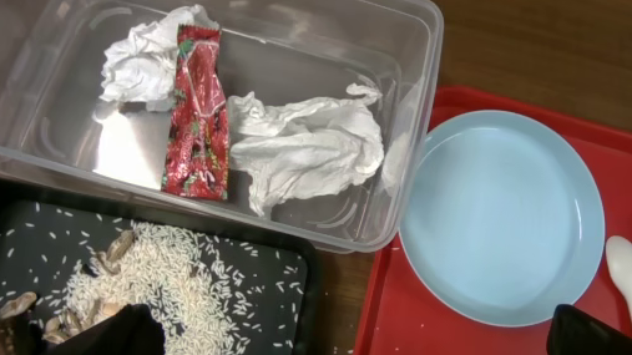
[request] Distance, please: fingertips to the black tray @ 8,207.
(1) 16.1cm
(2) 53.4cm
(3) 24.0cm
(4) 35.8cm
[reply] 4
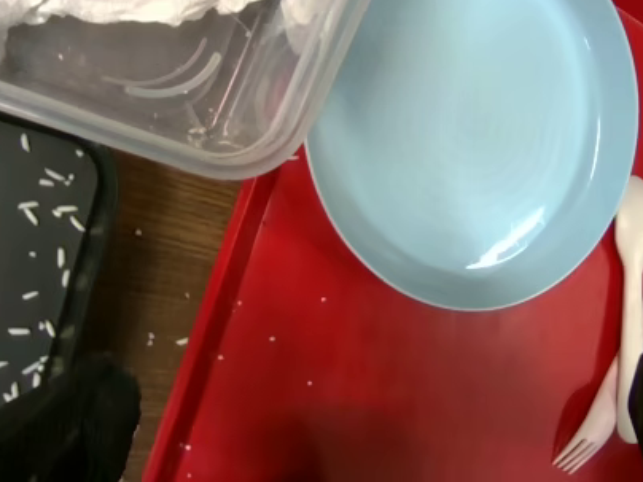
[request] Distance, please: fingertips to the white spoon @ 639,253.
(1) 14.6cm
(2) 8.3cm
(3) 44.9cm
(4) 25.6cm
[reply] 4
